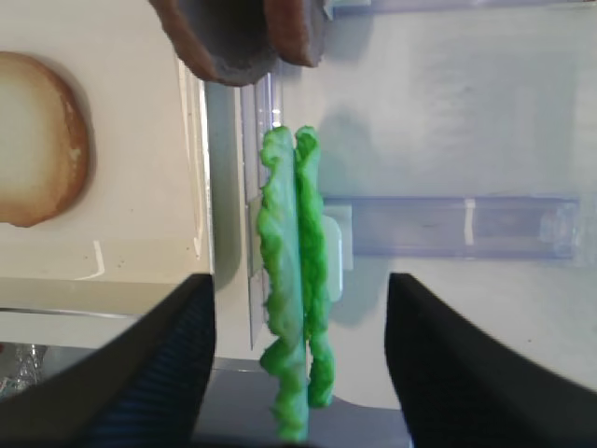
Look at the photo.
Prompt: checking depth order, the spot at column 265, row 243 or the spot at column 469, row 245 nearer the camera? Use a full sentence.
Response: Looking at the spot at column 265, row 243 and the spot at column 469, row 245, the camera sits closer to the spot at column 265, row 243.

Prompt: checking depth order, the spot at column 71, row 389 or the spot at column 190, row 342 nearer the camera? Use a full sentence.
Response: Looking at the spot at column 71, row 389 and the spot at column 190, row 342, the camera sits closer to the spot at column 71, row 389.

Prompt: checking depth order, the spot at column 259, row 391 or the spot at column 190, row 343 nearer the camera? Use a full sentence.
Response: Looking at the spot at column 259, row 391 and the spot at column 190, row 343, the camera sits closer to the spot at column 190, row 343.

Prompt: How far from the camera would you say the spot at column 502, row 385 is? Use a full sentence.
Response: By my estimate, the spot at column 502, row 385 is 0.068 m from the camera.

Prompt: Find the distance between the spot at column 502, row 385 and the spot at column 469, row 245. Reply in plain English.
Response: Straight-line distance, the spot at column 502, row 385 to the spot at column 469, row 245: 0.185 m.

